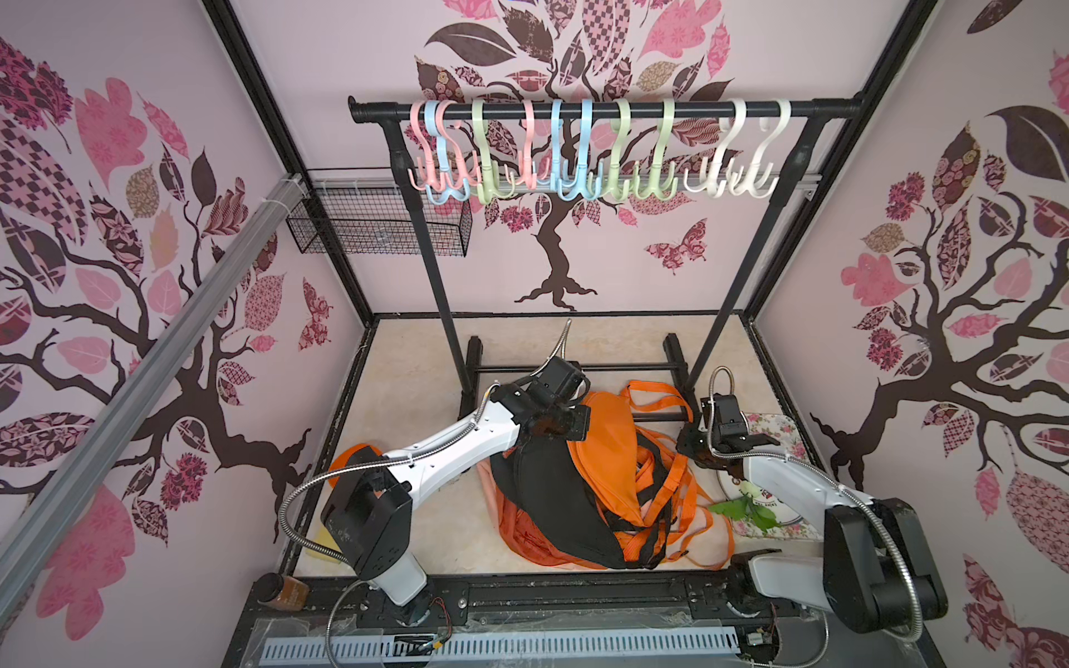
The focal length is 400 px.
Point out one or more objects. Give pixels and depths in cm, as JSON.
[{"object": "black wire basket", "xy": [359, 224], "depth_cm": 123.5}, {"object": "white slotted cable duct", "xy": [718, 637], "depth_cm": 71.7}, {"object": "black clothes rack", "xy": [812, 114], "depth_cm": 52.9}, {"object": "black base rail", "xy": [586, 602], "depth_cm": 76.2}, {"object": "blue hook", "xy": [430, 110], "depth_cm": 51.2}, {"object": "brown jar black lid", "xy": [290, 592], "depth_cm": 71.5}]
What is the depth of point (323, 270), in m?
1.050
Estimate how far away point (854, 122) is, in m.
0.831
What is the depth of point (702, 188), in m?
0.605
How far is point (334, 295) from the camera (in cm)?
109.6
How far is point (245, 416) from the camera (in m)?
0.718
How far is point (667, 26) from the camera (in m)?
0.734
